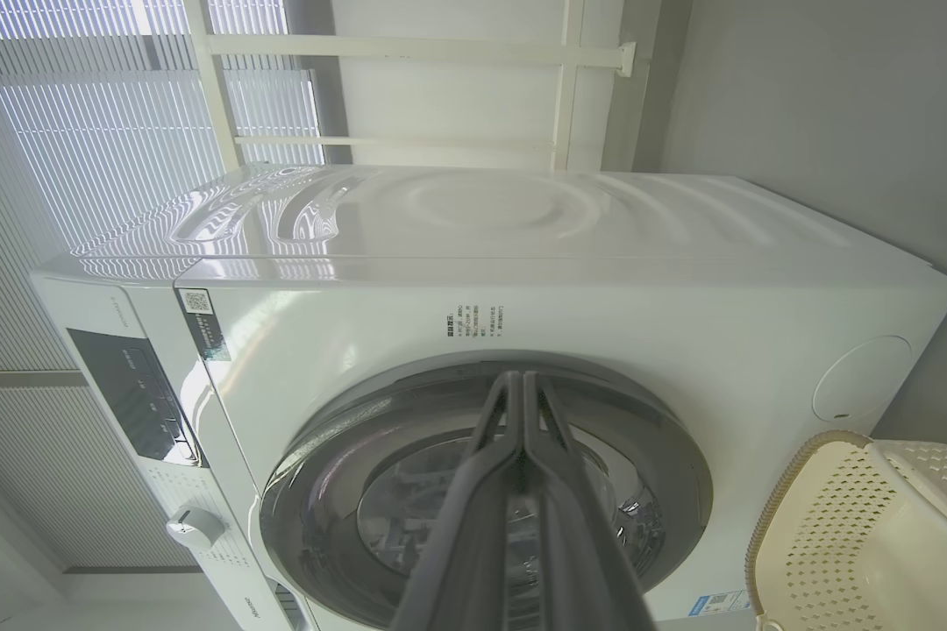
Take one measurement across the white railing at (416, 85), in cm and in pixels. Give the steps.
Real size ≈ 93.8 cm
Opposite edges: (202, 85), (574, 85)
Size in the image = 574 - 202 = 372 px
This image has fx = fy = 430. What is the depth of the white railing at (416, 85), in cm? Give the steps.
Distance = focal length * real size / size in the image = 430 * 93.8 / 372 = 108.4 cm
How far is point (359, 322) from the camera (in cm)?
36.1
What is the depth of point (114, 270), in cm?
35.1
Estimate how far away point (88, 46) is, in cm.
101.6
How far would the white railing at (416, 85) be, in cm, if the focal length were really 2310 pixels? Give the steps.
Distance = focal length * real size / size in the image = 2310 * 93.8 / 372 = 582.5 cm
